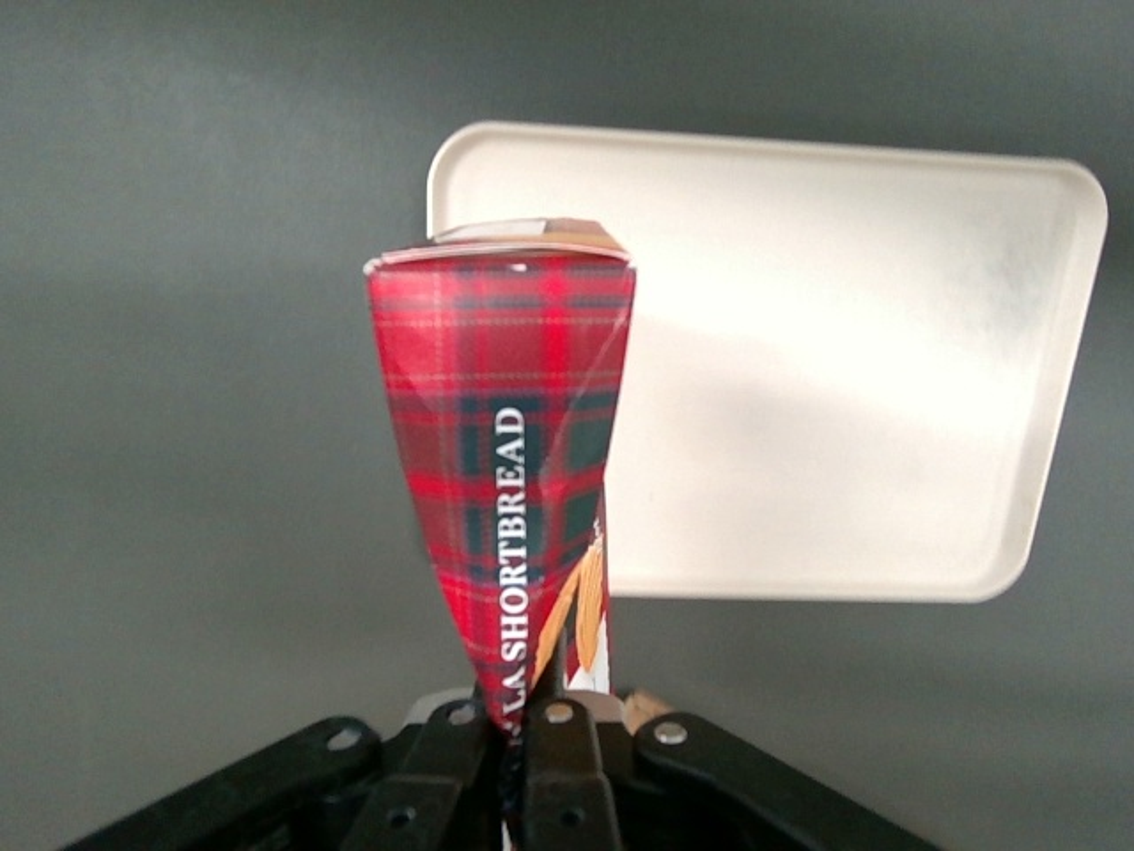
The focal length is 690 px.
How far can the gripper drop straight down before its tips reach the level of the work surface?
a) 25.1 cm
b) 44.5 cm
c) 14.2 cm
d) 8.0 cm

a

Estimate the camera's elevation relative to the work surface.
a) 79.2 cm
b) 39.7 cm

b

